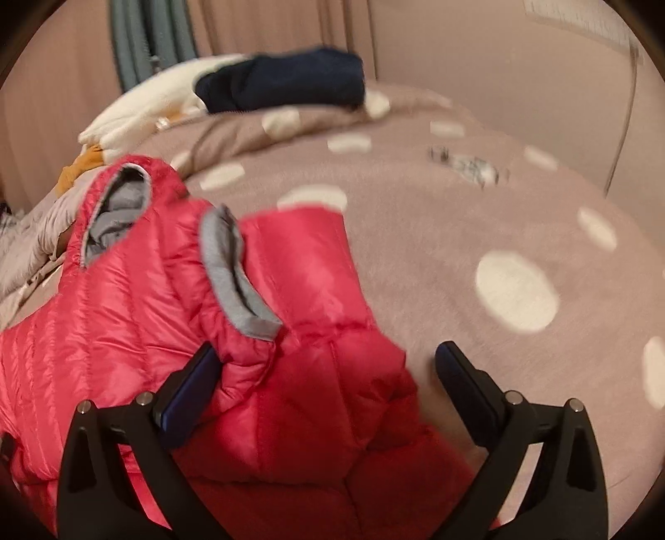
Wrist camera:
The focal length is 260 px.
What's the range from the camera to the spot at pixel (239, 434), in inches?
3.2
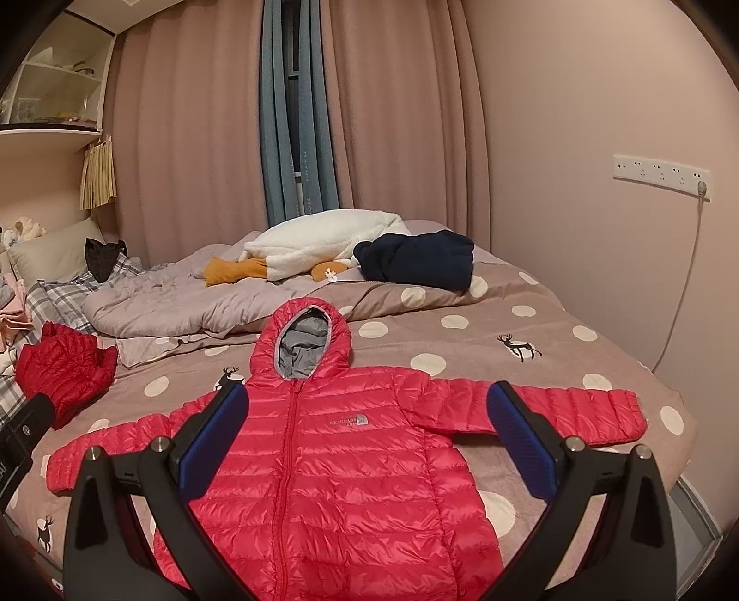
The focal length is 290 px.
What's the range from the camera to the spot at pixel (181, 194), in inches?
46.4
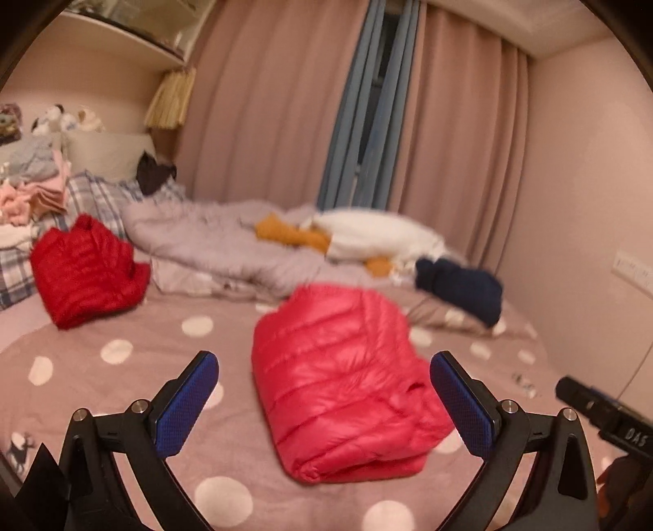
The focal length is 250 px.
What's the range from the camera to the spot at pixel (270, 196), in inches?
51.3
